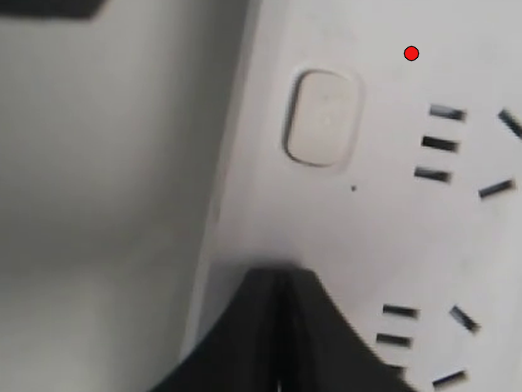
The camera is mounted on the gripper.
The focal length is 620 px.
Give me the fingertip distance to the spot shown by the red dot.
About 6.0 centimetres.
